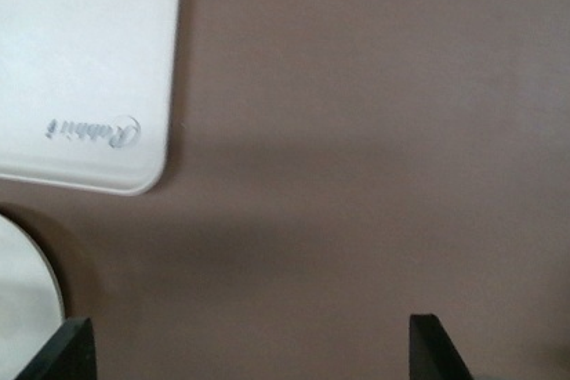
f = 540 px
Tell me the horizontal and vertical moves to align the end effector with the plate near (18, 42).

21.8 cm to the left, 10.1 cm up.

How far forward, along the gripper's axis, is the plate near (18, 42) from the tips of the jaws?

31.0 cm.

